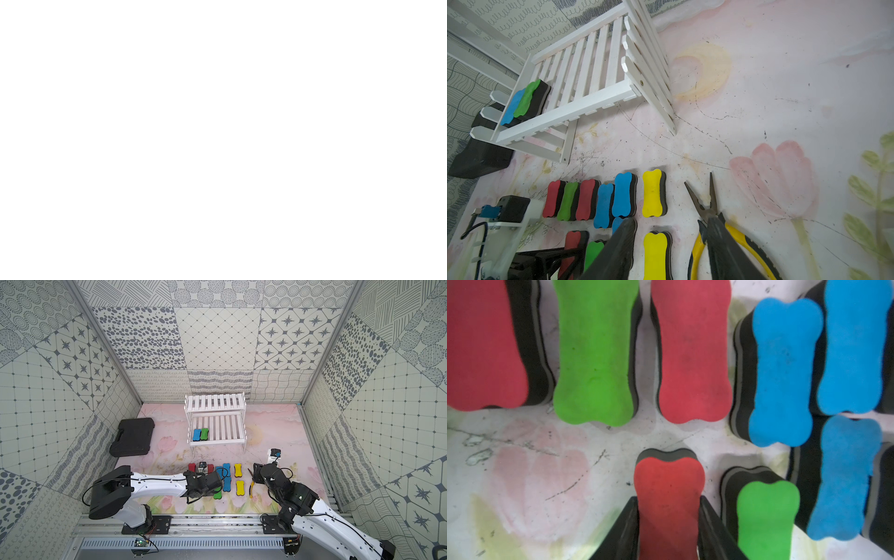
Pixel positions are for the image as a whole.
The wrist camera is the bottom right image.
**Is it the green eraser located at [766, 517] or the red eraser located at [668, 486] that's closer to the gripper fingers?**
the red eraser

